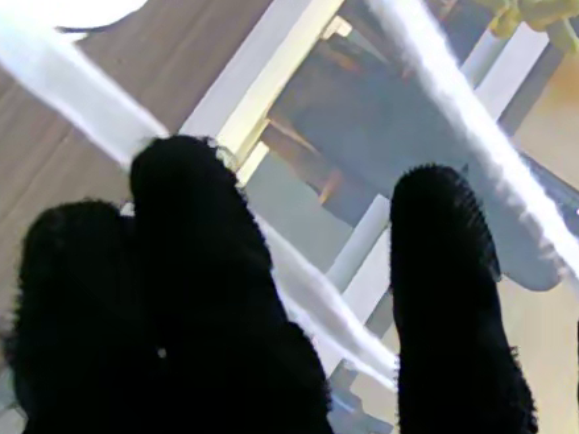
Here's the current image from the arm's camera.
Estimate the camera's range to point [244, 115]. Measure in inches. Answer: 21 inches
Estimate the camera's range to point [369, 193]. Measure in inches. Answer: 21 inches
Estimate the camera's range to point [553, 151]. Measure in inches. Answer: 21 inches
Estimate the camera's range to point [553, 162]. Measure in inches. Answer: 21 inches
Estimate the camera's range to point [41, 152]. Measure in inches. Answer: 14 inches
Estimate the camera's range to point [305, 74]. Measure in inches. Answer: 21 inches
